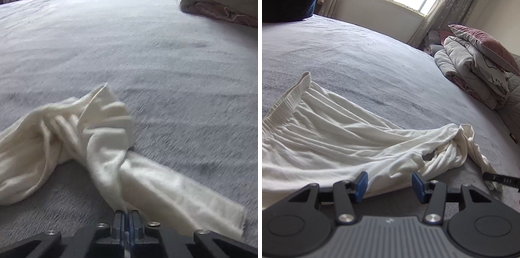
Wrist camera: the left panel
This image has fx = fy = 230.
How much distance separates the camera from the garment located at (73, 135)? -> It's roughly 195 millimeters from the lens.
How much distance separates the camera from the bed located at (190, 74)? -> It's roughly 338 millimeters from the lens.
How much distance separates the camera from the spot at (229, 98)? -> It's roughly 289 millimeters from the lens.
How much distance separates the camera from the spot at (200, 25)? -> It's roughly 563 millimeters from the lens.
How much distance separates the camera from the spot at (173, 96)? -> It's roughly 289 millimeters from the lens.
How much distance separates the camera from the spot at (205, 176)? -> It's roughly 193 millimeters from the lens.
